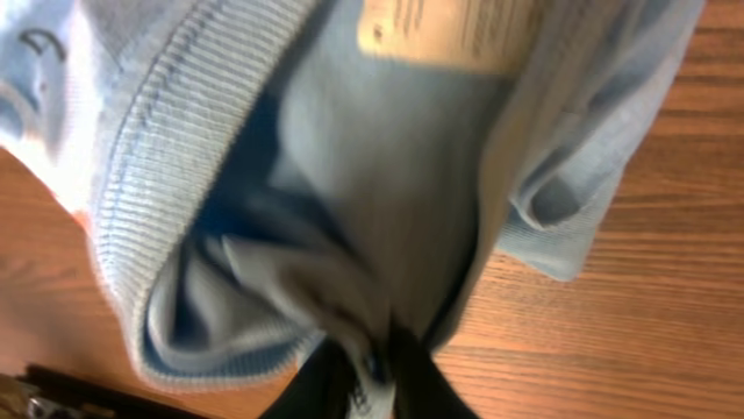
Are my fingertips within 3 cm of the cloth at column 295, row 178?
no
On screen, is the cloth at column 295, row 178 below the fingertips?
no
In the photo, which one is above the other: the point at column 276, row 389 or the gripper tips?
the gripper tips
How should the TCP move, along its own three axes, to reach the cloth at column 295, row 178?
left: 2.1 cm, then up: 3.4 cm, then forward: 2.8 cm
